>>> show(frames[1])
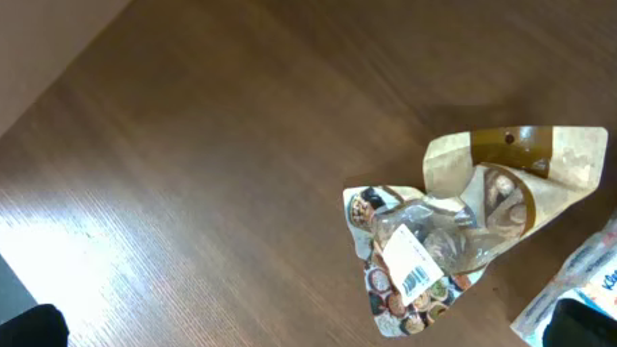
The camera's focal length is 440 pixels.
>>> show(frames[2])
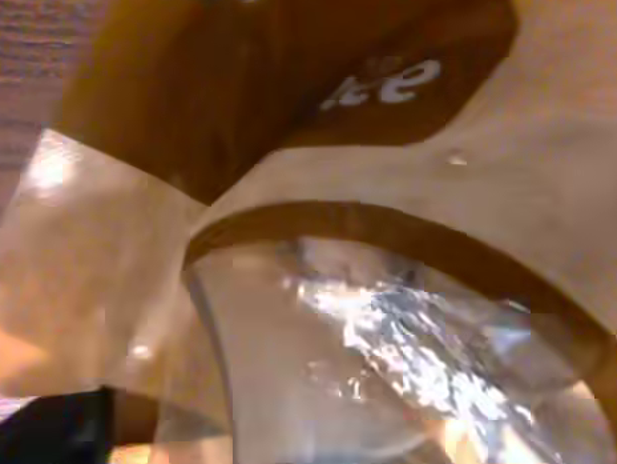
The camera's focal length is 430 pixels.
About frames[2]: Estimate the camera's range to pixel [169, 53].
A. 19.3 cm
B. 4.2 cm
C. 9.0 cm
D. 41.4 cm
C
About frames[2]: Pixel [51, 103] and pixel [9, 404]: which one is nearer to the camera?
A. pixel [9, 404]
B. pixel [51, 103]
B
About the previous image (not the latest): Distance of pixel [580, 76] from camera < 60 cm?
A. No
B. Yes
B
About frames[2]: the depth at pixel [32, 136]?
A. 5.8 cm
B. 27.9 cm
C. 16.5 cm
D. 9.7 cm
D
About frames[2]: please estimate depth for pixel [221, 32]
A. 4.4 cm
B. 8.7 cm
B
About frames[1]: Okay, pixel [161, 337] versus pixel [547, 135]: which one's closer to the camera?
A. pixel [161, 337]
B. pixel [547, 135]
B
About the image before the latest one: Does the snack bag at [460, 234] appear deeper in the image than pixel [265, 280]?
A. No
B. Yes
A
